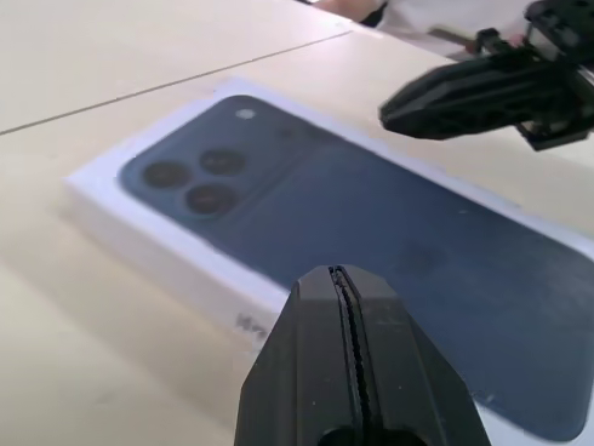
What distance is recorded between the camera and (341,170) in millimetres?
184

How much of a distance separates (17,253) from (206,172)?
0.065m

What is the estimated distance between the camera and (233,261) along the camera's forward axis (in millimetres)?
141

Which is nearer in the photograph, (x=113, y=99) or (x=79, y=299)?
(x=79, y=299)

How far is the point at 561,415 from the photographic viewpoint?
121 millimetres

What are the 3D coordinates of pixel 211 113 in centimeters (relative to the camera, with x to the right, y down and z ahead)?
(-3.5, -4.5, 19.6)

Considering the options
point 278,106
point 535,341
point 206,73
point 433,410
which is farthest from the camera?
point 206,73

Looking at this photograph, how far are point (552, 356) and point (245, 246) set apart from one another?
0.094 metres

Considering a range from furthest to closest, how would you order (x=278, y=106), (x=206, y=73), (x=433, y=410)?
(x=206, y=73) > (x=278, y=106) > (x=433, y=410)

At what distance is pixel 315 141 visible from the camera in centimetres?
19.5

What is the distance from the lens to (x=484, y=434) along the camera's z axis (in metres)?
0.060

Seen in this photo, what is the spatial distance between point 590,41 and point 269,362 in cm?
18.1

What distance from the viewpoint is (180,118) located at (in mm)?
189

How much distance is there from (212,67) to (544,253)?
23.1 centimetres

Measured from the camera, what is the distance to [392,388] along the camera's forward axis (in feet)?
0.203

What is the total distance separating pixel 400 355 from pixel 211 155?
0.412 feet

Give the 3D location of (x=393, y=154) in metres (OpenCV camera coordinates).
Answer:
(0.039, -0.028, 0.198)

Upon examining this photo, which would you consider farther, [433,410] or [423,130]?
[423,130]

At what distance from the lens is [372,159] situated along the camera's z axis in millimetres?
193

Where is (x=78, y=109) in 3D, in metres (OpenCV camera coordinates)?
(-0.102, -0.053, 0.223)

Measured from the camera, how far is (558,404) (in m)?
0.123

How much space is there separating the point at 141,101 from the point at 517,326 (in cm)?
20.3

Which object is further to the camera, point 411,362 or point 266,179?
point 266,179
